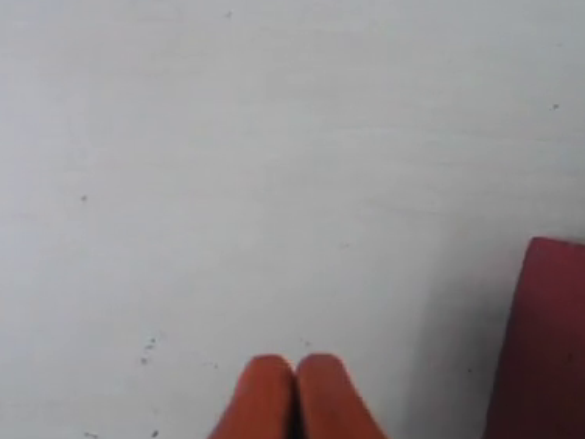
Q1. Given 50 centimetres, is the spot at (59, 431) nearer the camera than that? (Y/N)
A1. Y

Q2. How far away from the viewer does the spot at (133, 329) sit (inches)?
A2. Somewhere near 7.6 inches.

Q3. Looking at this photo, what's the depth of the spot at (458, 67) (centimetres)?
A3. 19.7 centimetres.

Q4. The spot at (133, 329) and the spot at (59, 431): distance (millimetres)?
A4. approx 31 millimetres

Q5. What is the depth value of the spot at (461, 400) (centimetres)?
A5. It's roughly 20.0 centimetres from the lens.

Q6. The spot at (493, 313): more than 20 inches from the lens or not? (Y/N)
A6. N

